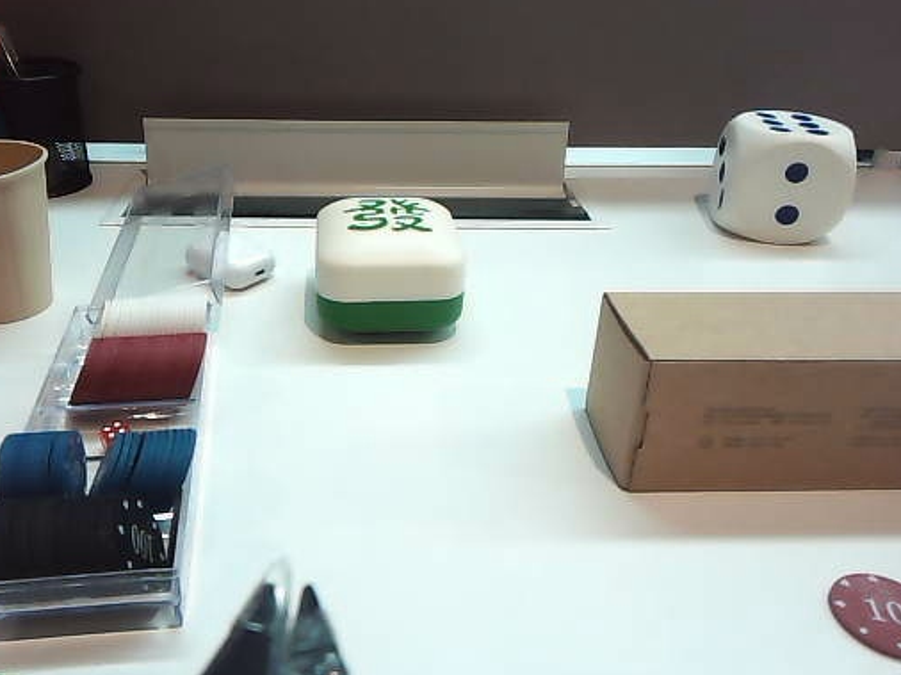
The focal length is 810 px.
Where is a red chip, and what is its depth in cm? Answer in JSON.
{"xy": [876, 613], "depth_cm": 29.9}
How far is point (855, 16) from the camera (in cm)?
69.5
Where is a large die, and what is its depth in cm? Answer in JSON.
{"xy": [784, 173], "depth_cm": 58.3}
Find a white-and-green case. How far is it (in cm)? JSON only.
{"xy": [390, 268], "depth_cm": 44.7}
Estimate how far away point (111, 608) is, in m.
0.287
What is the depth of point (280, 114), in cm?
73.3
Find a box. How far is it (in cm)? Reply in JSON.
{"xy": [764, 390], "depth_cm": 33.8}
